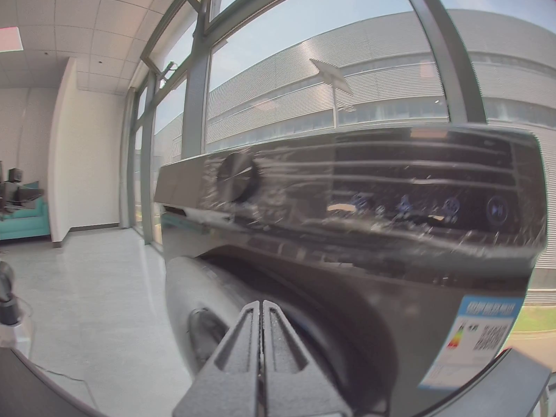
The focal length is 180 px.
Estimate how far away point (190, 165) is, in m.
0.294
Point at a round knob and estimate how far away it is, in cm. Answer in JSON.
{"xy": [237, 173], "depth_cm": 20.6}
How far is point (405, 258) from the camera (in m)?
0.109
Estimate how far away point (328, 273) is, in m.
0.152
